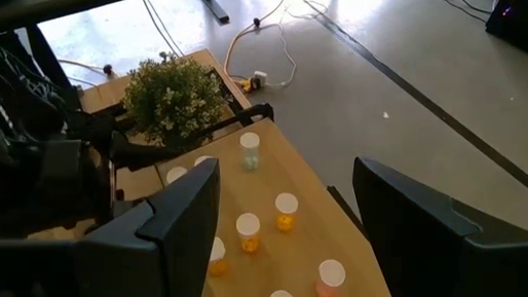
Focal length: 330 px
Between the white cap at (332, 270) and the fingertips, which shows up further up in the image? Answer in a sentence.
The fingertips are further up in the image.

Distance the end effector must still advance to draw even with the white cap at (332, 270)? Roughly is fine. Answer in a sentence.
The approach depth from the fingertips to the white cap at (332, 270) is about 17 cm.

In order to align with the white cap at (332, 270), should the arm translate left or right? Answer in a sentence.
Measured against the claw, the white cap at (332, 270) lies right.

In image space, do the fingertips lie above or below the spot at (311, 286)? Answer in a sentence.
The fingertips appear above the spot at (311, 286) in the shot.

